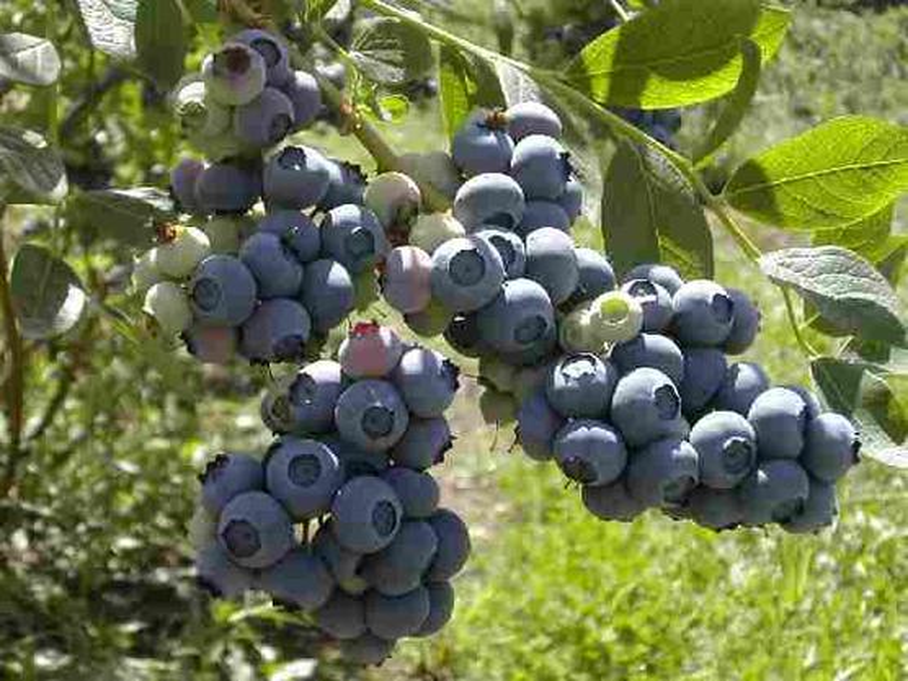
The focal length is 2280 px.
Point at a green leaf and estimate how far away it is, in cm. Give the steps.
Position in the image: (654, 214)
Edges: (614, 155), (694, 276)
Apparent span = sqrt((694 - 614)^2 + (276 - 155)^2) = 145 px
Real span ≈ 3.5 cm
Depth = focal length * real span / apparent span = 2280 * 3.5 / 145 = 55.0 cm
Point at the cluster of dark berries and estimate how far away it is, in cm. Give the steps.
Position in the image: (348, 500)
Edges: (316, 624), (384, 330)
Apparent span = sqrt((384 - 316)^2 + (624 - 330)^2) = 302 px
Real span ≈ 6.1 cm
Depth = focal length * real span / apparent span = 2280 * 6.1 / 302 = 46.1 cm
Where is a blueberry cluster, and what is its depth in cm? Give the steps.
Position in the image: (688, 418)
Edges: (551, 366), (841, 474)
Apparent span = sqrt((841 - 551)^2 + (474 - 366)^2) = 309 px
Real span ≈ 6.4 cm
Depth = focal length * real span / apparent span = 2280 * 6.4 / 309 = 47.2 cm
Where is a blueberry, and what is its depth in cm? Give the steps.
Position in the image: (724, 448)
Edges: (721, 412), (727, 489)
Apparent span = sqrt((727 - 721)^2 + (489 - 412)^2) = 77 px
Real span ≈ 1.6 cm
Depth = focal length * real span / apparent span = 2280 * 1.6 / 77 = 47.4 cm
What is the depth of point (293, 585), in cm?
45.4
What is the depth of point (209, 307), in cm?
47.5
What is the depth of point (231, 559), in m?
0.46
